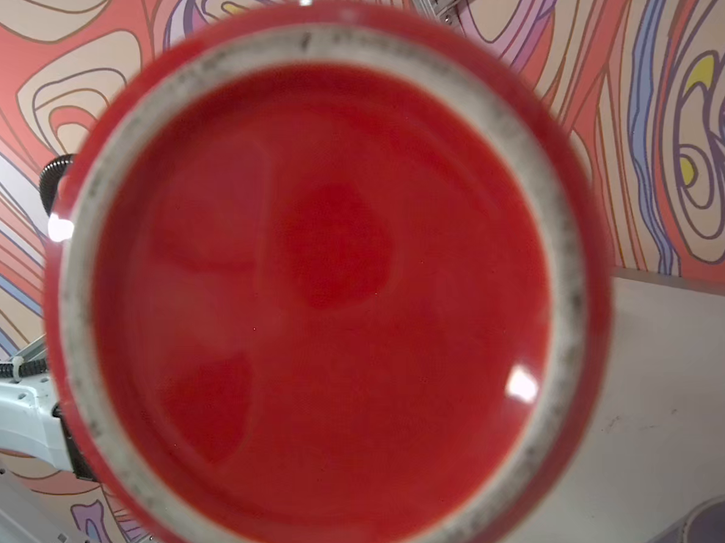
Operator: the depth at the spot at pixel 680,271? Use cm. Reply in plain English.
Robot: The spot at pixel 680,271 appears at a camera distance of 63.5 centimetres.
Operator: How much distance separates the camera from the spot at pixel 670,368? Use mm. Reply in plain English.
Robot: Measured from the camera, the spot at pixel 670,368 is 498 millimetres away.
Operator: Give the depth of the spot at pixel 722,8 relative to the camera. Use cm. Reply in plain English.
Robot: Seen from the camera, the spot at pixel 722,8 lies at a depth of 46.1 centimetres.
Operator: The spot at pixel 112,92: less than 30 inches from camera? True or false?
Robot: true
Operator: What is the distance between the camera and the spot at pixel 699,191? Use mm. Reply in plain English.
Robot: The z-distance from the camera to the spot at pixel 699,191 is 562 millimetres.
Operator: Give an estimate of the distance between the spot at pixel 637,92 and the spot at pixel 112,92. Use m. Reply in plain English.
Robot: In the real scene, the spot at pixel 637,92 and the spot at pixel 112,92 are separated by 0.701 metres, point to point.
